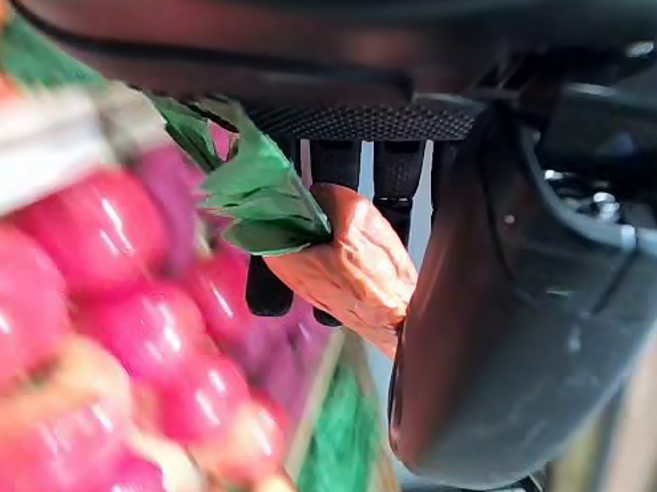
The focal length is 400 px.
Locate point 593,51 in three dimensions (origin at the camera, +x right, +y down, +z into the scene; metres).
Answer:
(0.032, -0.023, 0.045)

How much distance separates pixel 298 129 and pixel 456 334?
0.189 ft

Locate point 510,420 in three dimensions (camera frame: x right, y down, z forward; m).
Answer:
(0.031, 0.030, 0.066)

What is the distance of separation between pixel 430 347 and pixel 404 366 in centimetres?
1.3

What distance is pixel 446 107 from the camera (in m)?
0.075

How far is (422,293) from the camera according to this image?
7.0cm

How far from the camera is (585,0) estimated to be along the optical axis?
38 mm

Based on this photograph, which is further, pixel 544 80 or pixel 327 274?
pixel 327 274

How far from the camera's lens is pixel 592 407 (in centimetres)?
6.0

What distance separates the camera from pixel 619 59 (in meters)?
0.044

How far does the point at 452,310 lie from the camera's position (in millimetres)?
61

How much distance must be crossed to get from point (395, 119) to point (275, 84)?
1.24 inches

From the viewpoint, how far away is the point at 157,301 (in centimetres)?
25.0

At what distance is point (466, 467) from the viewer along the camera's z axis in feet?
0.249

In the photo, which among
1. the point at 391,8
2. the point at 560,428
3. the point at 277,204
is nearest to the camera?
the point at 391,8

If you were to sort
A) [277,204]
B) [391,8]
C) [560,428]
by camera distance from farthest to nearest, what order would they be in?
[277,204] > [560,428] > [391,8]

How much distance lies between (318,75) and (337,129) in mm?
36

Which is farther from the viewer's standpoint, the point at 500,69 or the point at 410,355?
the point at 410,355

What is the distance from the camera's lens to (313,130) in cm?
9.2

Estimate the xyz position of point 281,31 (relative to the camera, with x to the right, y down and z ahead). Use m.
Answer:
(-0.005, -0.025, 0.049)

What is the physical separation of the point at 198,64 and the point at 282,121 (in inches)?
1.40

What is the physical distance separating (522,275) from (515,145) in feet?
0.053
